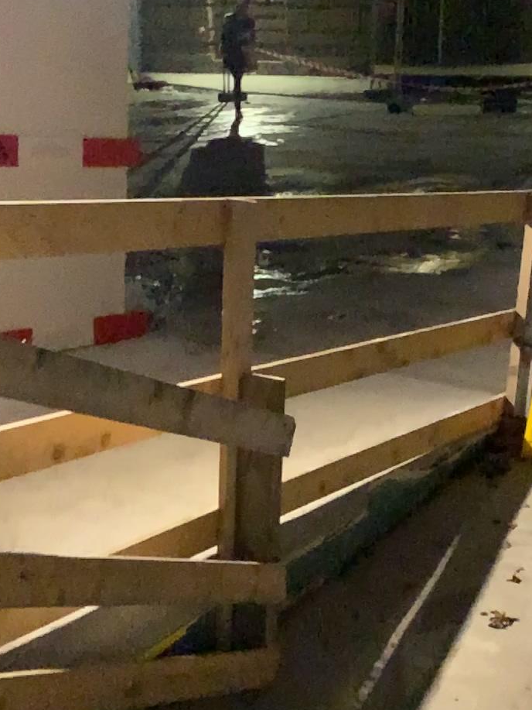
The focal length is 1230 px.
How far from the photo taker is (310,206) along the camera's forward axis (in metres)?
4.15

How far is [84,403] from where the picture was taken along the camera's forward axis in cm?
288

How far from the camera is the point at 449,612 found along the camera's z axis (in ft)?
14.2

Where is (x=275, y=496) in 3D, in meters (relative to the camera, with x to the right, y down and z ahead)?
(0.03, 0.48, 4.19)

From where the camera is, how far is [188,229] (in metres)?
3.43

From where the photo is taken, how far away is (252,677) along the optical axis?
3.75 m

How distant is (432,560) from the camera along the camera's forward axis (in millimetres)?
4680

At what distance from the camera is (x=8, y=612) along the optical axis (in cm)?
289

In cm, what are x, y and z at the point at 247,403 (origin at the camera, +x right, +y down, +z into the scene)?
(-6, 14, 366)

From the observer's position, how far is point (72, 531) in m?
3.91

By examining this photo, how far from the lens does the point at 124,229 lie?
3200 millimetres
